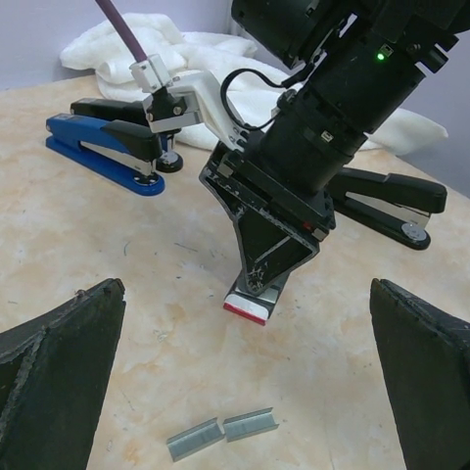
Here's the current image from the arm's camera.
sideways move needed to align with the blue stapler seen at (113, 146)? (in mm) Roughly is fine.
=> 140 mm to the left.
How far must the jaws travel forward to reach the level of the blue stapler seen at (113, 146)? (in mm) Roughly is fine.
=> Roughly 276 mm.
